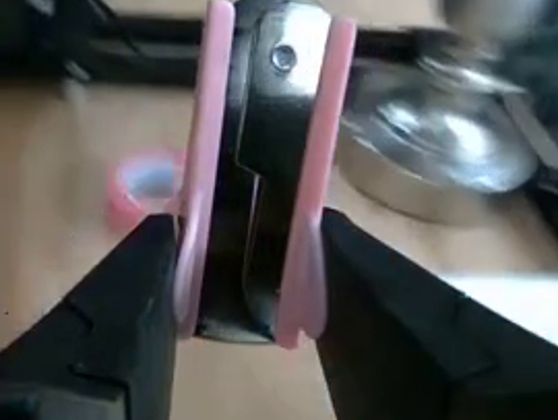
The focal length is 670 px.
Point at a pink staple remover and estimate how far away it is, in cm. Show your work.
Location: (277, 48)
Edges: (187, 156), (329, 171)
Size in pixels = √((329 - 187)² + (171 - 156)²) = 143 px
True size ≈ 2.2 cm
Distance = focal length × true size / size in pixels = 670 × 2.2 / 143 = 10.3 cm
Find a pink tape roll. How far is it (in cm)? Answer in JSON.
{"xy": [143, 185], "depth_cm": 42.1}
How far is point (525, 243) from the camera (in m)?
0.431
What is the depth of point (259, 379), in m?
0.337
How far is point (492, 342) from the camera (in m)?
0.065
